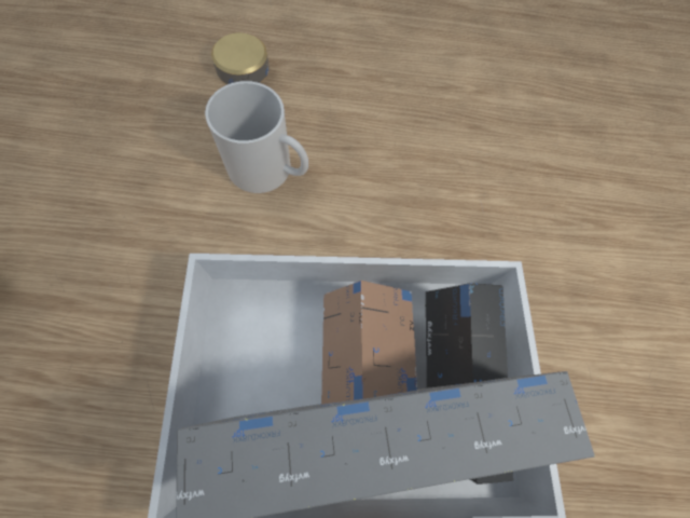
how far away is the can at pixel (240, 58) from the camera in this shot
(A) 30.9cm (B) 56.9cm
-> (B)
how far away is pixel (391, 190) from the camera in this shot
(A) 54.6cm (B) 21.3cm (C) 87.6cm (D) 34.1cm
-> (A)
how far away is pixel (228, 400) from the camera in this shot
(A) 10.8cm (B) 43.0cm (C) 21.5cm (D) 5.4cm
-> (B)
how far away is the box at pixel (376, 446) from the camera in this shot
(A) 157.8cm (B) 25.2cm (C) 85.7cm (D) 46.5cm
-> (B)
